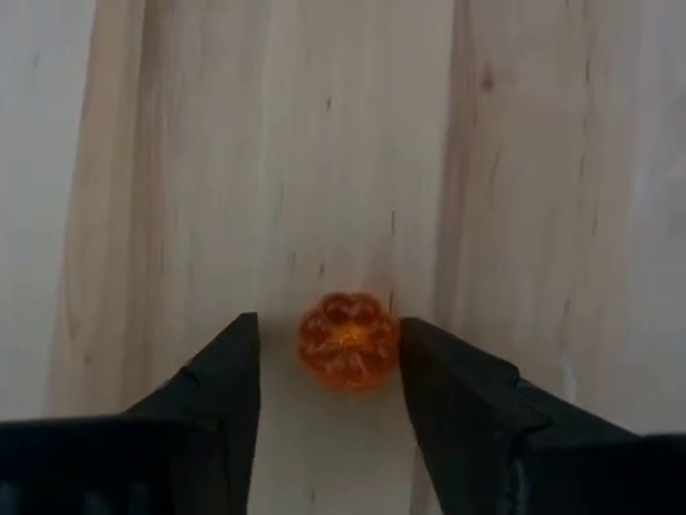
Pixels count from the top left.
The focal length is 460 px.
[request] If I'm looking through this camera, how far away is the orange pumpkin trinket @ column 346, row 341?
1. 208 mm 2. 421 mm 3. 103 mm
[reply] 3.
[request] Where along the depth axis is the desk @ column 19, row 215, counting from the camera?
1. 215 mm 2. 775 mm 3. 113 mm 4. 408 mm
[reply] 3.
[request] depth check: the surface at column 608, row 451 beyond the surface at column 0, row 55?
1. Yes 2. No
[reply] 2.
[request] i need the depth for the surface at column 456, row 251
1. 252 mm 2. 118 mm
[reply] 2.
[request] Tell me how far into the scene the surface at column 42, row 376 sits, measured from the camera.
1. 55 mm 2. 27 mm 3. 111 mm 4. 14 mm
[reply] 3.
